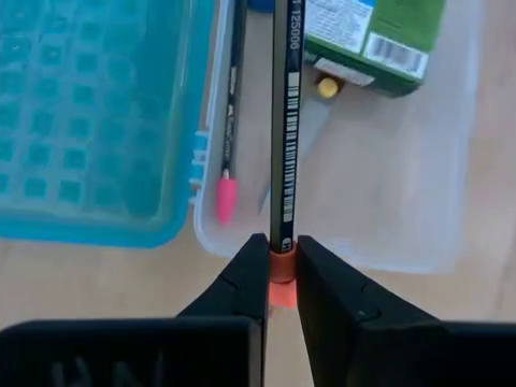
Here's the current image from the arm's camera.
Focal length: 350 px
What forward advance puts the fingertips level with the lid at (x=53, y=96)? Give it in cm. Answer in a sentence. -> Moving straight along its axis, the tool tip reaches the level of the lid at (x=53, y=96) after 8.8 centimeters.
Do you need to move left to be aligned with the lid at (x=53, y=96)? (yes/no) -> yes
To line the tool tip up with the lid at (x=53, y=96), do you move up or down in the image? Answer in a sentence. -> To point right at the lid at (x=53, y=96), the image-frame shift for the gripper is up.
